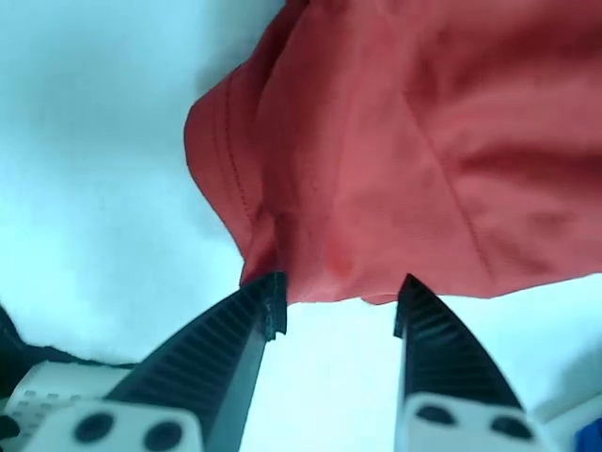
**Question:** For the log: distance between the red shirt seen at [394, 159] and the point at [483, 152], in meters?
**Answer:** About 0.035 meters.

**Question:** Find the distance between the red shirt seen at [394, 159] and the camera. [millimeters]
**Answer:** About 160 millimeters.

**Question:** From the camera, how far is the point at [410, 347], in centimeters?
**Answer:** About 9.7 centimeters.

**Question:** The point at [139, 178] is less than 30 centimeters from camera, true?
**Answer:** Yep.

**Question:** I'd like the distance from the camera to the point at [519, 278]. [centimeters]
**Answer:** About 17.2 centimeters.

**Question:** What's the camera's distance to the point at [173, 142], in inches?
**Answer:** About 6.6 inches.

